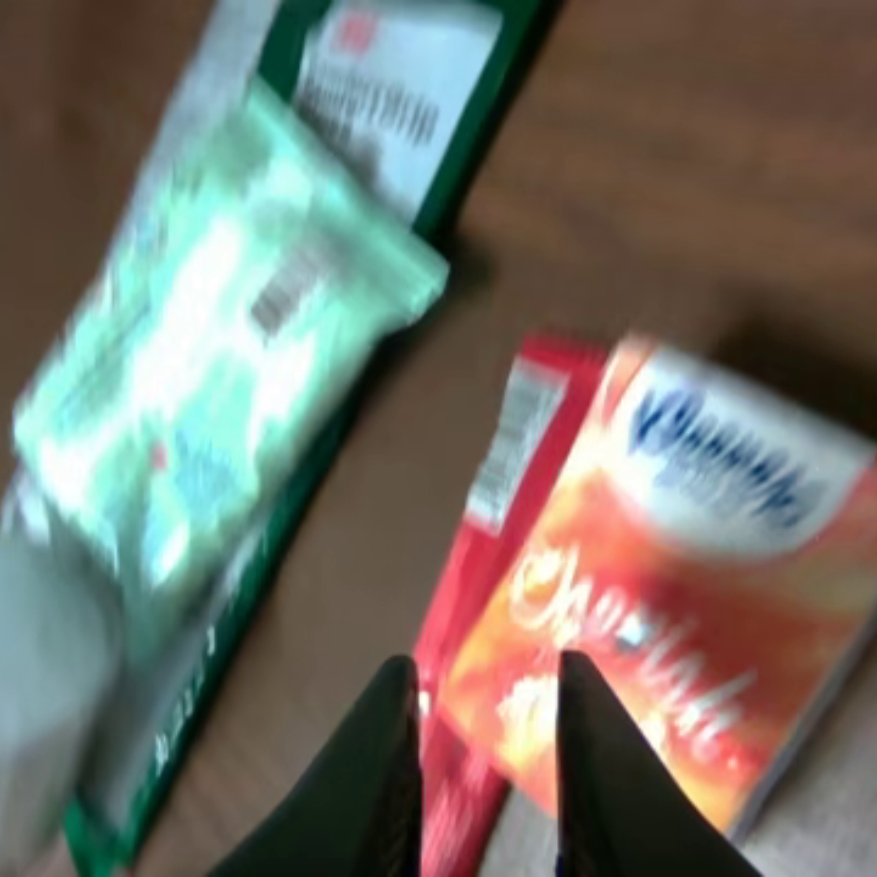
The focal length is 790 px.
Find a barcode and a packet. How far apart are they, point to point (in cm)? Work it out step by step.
Barcode: pixel (537, 388), depth ≈ 16.9 cm
Packet: pixel (259, 283), depth ≈ 18.7 cm
Offset in the image plane ≈ 6.9 cm
Depth offset = 18.7 - 16.9 = 1.8 cm
Distance = √(offset in the image plane² + depth offset²) = √(6.9² + 1.8²) = 7.1 cm
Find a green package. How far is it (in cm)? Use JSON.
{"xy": [395, 71], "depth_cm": 19.7}
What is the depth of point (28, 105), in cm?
36.0
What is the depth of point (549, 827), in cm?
15.6
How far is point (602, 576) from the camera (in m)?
0.12
